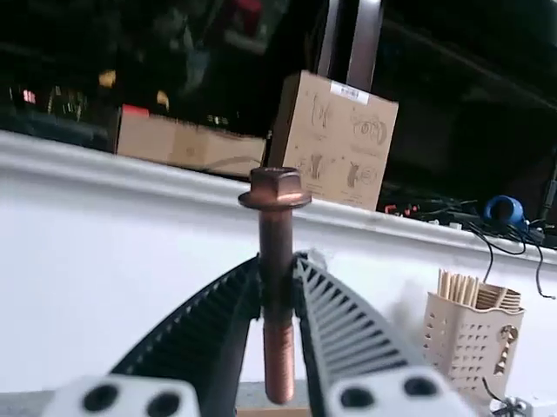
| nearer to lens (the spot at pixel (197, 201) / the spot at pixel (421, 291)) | The spot at pixel (197, 201) |
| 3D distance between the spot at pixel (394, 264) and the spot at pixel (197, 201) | 15.3 inches |
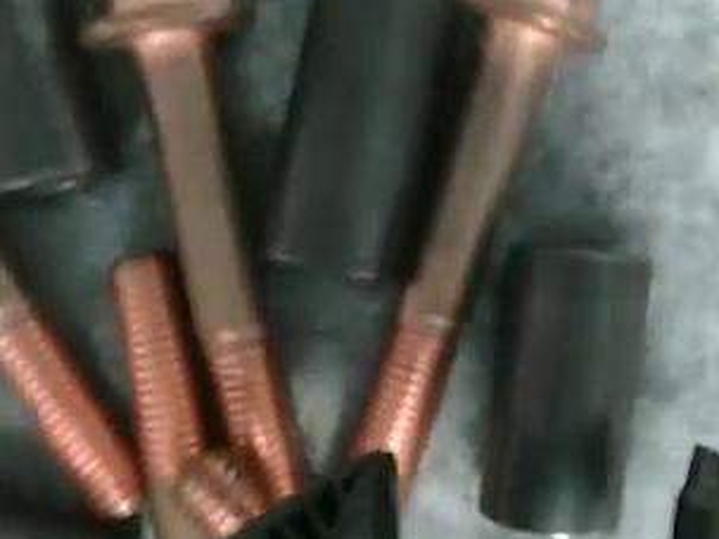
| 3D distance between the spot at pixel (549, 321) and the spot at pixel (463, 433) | 0.8 inches |
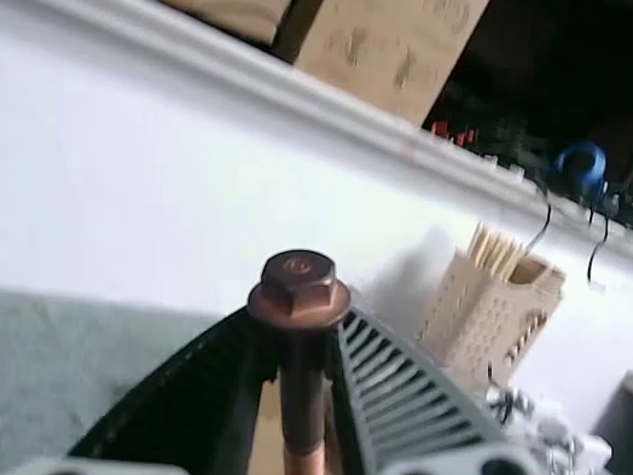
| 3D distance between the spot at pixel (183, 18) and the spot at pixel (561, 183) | 25.9 inches |
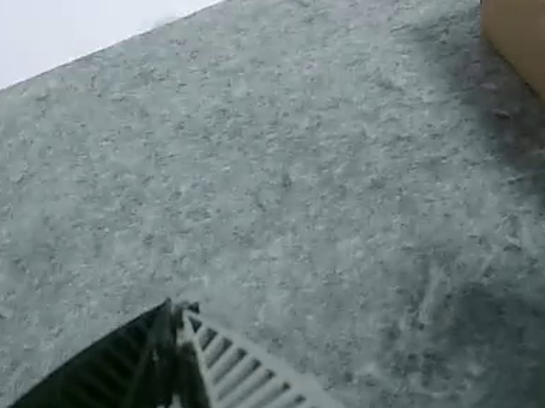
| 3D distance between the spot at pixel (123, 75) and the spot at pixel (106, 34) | 1.9 inches |
